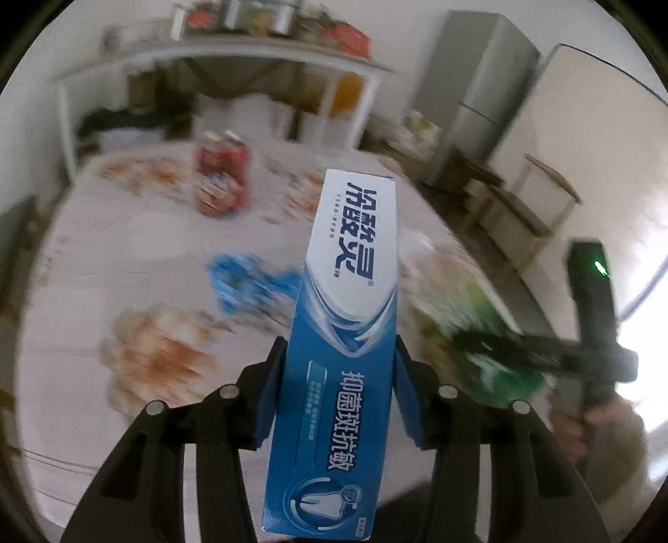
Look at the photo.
<question>What depth would a depth sensor at the camera report for the point at (395, 346)? Measure in mm.</question>
<answer>108 millimeters.</answer>
<question>What is the distance between the point at (490, 216) and the point at (135, 250), measured point to point? Measure in mm.</question>
<answer>1865 millimeters.</answer>
<question>Camera-to-point at (344, 207) range? Measure in mm.</question>
<answer>157 millimeters.</answer>
<question>Which sits closer to the camera, the point at (469, 107) or the point at (135, 250), in this frame?</question>
<answer>The point at (135, 250).</answer>
<question>camera to the point at (513, 197) distance pls
Measure in mm.</question>
<answer>1127 millimeters.</answer>
<question>Is the point at (223, 178) at less than 300 millimeters from the camera?</question>
<answer>Yes.</answer>
<question>What depth would a depth sensor at the camera report for the point at (490, 216)? Measure in mm.</question>
<answer>1496 millimeters.</answer>
